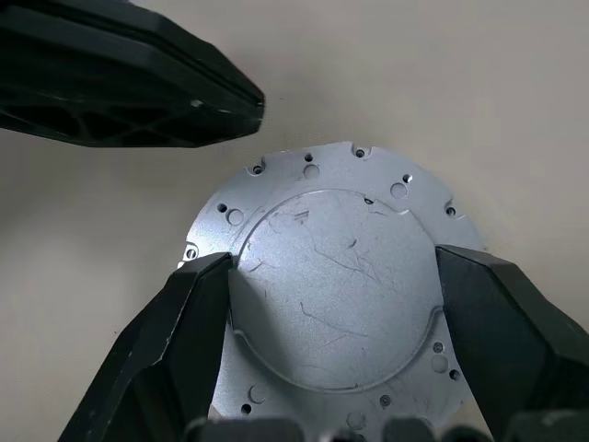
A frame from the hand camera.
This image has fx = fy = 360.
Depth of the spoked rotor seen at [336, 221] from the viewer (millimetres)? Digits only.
98

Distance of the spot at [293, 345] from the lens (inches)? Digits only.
3.6

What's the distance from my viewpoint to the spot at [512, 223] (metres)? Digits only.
0.123

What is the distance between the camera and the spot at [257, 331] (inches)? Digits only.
3.7

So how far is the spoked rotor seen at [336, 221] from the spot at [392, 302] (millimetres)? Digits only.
25

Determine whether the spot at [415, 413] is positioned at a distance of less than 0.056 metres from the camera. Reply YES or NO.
NO

